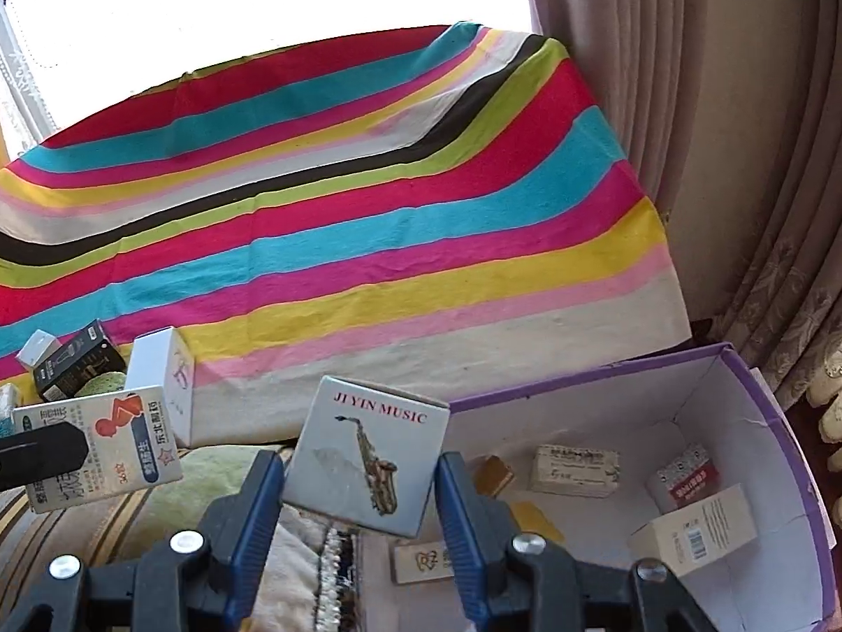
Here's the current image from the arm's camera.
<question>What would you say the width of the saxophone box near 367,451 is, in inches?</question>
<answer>1.5</answer>
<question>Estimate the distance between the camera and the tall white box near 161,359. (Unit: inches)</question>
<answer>11.2</answer>
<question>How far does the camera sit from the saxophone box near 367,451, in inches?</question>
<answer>4.5</answer>
